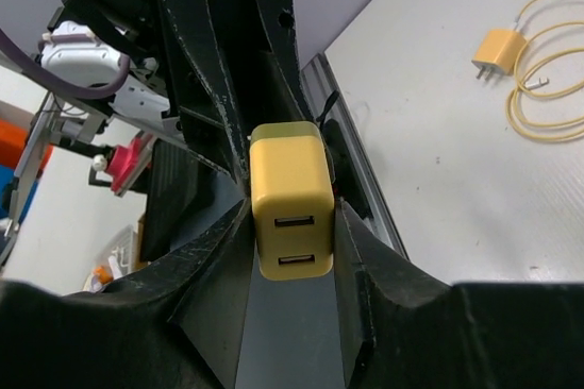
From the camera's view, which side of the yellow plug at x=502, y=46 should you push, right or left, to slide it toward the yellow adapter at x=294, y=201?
right

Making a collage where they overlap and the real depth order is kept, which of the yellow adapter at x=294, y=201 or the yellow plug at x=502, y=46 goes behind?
the yellow plug

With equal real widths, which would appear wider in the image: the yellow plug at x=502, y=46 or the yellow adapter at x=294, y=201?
the yellow adapter

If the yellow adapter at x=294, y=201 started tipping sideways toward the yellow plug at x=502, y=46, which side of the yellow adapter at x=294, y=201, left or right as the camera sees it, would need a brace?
right

